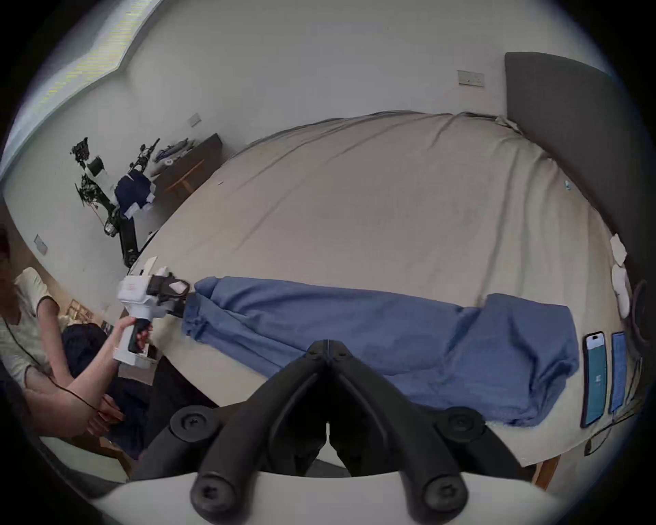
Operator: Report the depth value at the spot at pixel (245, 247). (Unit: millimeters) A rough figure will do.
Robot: Approximately 444mm.
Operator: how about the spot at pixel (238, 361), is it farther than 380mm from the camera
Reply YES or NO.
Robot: NO
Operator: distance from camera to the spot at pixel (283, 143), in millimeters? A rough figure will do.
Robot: Somewhere near 992mm.
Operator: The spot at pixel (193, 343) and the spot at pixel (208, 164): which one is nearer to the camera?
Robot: The spot at pixel (193, 343) is closer to the camera.
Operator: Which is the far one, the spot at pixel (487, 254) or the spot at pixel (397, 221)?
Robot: The spot at pixel (397, 221), I'd say.
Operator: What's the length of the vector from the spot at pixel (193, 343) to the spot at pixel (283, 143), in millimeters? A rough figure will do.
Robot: Roughly 1105mm.
